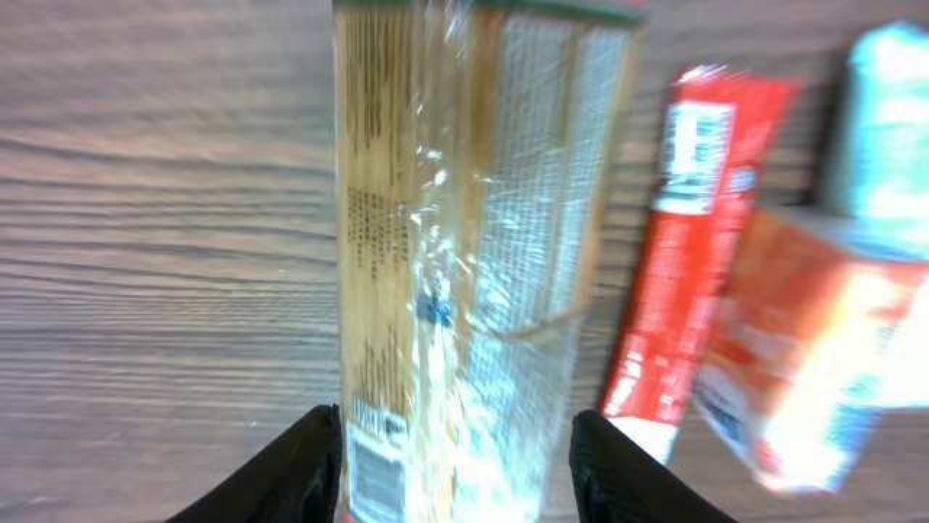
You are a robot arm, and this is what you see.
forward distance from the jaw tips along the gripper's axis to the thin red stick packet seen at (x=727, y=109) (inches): 3
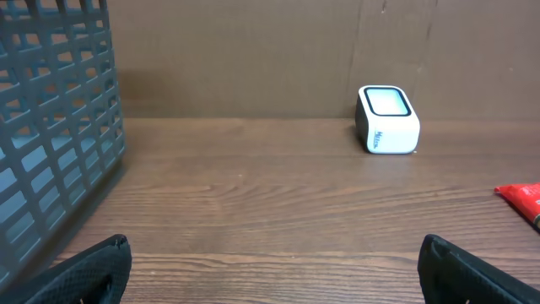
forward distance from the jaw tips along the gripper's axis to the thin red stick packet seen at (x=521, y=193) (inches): 9
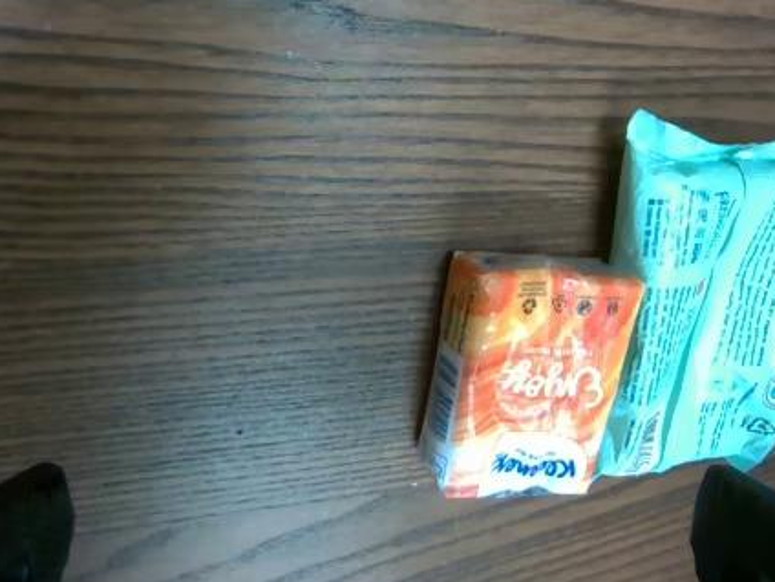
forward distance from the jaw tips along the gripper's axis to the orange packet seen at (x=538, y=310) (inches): 3
